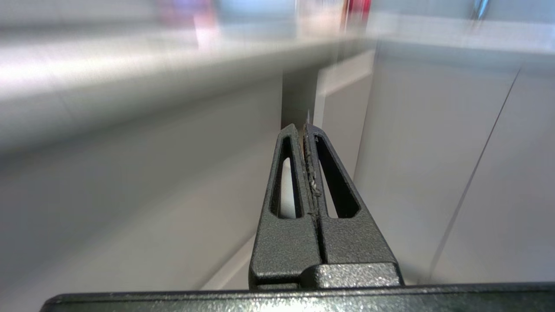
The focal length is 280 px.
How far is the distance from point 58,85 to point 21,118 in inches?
1.26

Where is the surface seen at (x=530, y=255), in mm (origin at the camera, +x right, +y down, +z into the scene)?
(678, 252, 749)

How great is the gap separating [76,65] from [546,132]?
864 mm

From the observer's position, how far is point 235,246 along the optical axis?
1.809 feet

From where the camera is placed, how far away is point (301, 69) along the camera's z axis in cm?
54.7

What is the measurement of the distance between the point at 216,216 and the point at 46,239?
240 mm

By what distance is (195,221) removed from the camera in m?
0.421

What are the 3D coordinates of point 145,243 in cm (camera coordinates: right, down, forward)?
(-16.4, 10.2, 35.0)

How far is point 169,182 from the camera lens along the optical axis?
0.353 m

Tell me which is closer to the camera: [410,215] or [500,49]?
[500,49]

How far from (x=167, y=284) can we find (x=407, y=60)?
71.9 cm

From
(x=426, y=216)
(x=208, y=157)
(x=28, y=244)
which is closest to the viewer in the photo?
(x=28, y=244)

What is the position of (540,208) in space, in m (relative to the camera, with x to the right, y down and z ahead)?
(0.653, 0.116, 0.692)

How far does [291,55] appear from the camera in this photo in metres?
0.463

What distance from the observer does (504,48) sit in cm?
59.6

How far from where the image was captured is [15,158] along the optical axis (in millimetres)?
212

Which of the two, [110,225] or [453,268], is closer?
[110,225]

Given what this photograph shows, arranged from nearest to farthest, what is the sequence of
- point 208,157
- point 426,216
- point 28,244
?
point 28,244, point 208,157, point 426,216

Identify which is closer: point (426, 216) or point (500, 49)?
point (500, 49)

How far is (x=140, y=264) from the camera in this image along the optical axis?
0.355 m

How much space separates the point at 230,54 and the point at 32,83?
0.197 meters

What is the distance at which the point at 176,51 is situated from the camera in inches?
10.94

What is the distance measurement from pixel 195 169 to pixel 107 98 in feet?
0.555
